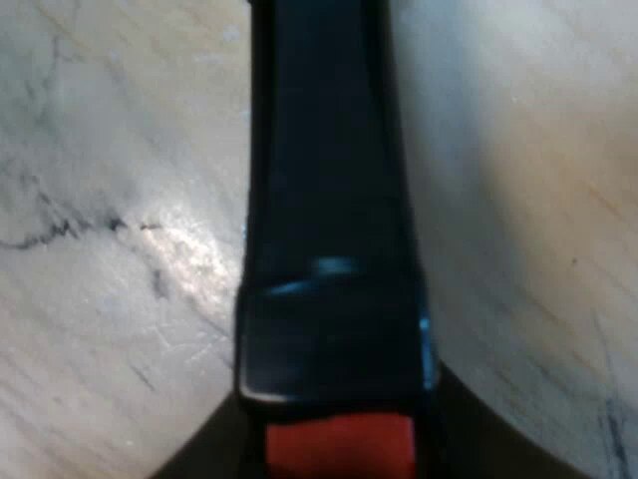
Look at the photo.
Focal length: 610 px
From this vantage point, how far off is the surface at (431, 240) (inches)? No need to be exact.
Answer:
5 inches
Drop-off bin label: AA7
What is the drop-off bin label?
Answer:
The drop-off bin label is AA7.
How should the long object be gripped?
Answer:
Gently, across its narrow sides
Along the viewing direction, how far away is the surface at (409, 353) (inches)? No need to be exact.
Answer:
3 inches
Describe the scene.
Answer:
A long, glossy black object lies on a pale, streaked surface with dark marks. A red patch shows at the bottom edge of the view, with dark shapes on either side of it. The picture is slightly blurry, and light reflects off the surface on the left.
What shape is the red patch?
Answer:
Rectangular
